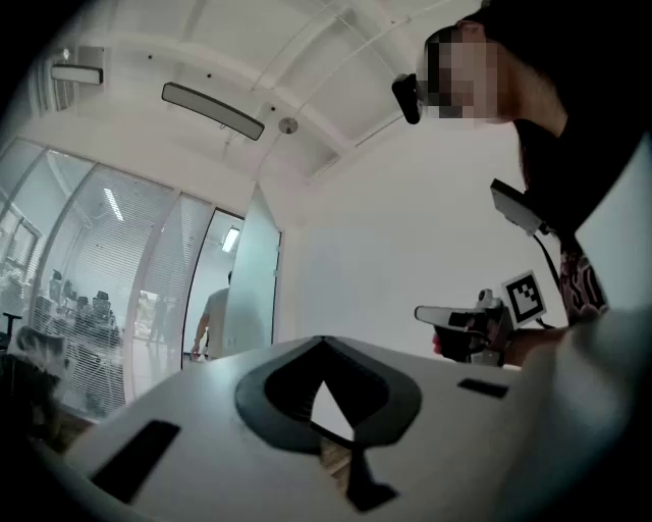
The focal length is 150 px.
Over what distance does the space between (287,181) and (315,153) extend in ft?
2.315

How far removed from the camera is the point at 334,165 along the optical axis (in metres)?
2.153

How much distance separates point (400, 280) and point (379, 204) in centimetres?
77.6

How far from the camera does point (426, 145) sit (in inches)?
46.26

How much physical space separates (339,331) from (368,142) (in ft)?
7.736

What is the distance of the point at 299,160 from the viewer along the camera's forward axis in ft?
7.860

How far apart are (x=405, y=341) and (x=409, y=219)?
92.5cm

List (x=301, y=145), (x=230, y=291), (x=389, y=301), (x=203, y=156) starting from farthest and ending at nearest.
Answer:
(x=301, y=145), (x=203, y=156), (x=389, y=301), (x=230, y=291)

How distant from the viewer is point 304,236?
2.089 metres

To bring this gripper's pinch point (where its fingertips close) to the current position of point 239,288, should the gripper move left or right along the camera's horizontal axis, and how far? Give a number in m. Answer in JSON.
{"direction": "left", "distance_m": 0.575}

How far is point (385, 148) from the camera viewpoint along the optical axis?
1554 mm

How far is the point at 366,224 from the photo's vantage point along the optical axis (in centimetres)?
144.1

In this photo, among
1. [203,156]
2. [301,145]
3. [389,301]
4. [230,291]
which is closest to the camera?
[230,291]

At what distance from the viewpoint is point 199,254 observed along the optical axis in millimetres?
1217

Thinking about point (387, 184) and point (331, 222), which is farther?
point (331, 222)

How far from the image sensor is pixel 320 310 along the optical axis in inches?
59.21

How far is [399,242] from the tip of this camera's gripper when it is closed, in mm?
1219

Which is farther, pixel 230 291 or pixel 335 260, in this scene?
pixel 335 260

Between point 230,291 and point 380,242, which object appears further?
point 380,242

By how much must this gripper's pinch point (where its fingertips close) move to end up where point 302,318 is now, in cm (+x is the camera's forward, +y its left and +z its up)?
(153.8, 26.1, -59.0)

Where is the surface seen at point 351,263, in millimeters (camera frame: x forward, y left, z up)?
(1419, -254, -22)

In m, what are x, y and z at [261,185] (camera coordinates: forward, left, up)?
(1.894, 0.867, 1.044)

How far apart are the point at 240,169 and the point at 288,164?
94.9cm

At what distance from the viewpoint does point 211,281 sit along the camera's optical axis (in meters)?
1.262

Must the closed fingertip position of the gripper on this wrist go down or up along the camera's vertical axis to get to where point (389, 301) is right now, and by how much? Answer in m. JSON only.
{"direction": "down", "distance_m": 0.246}

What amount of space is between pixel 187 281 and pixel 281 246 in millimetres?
1096

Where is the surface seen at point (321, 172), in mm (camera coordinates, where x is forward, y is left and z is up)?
(2397, 56, 1501)
